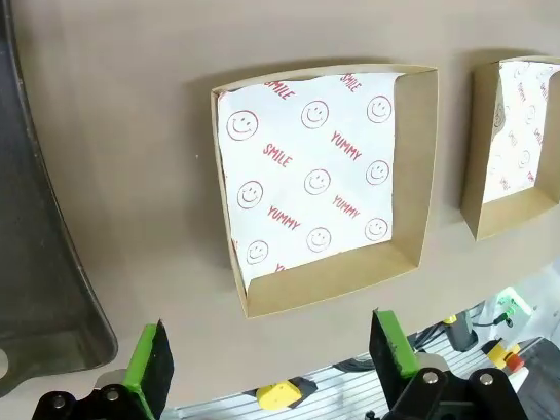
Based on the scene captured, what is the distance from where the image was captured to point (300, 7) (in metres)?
0.184

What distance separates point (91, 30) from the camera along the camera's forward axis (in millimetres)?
156

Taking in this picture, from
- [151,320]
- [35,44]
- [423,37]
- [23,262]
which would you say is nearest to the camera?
[35,44]

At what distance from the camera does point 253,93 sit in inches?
7.45

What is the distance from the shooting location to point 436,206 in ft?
0.916

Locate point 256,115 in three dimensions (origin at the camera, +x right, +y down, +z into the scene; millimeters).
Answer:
(-13, -52, 199)

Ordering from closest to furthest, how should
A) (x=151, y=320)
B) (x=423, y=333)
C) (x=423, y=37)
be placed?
(x=423, y=37) → (x=151, y=320) → (x=423, y=333)

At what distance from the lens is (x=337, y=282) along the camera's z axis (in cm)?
25.1

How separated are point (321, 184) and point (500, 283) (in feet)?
0.926

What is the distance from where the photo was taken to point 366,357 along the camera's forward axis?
58.3 cm

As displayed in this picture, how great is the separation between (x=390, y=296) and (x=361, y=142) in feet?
0.487

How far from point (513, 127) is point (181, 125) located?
266 millimetres

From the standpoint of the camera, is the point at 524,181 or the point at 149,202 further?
the point at 524,181

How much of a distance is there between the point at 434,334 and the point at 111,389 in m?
0.652

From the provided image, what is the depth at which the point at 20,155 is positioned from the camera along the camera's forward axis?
0.544 ft

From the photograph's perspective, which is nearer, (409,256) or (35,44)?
(35,44)

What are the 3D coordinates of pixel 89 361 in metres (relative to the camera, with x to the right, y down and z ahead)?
(-0.127, 0.102, 0.213)

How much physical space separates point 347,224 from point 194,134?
12.3 cm

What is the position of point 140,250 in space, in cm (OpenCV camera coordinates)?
(-8.6, 2.5, 21.8)

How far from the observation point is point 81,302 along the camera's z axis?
216 mm

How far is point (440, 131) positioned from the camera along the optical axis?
0.817ft

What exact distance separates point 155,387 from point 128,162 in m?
0.127

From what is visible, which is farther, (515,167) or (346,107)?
(515,167)
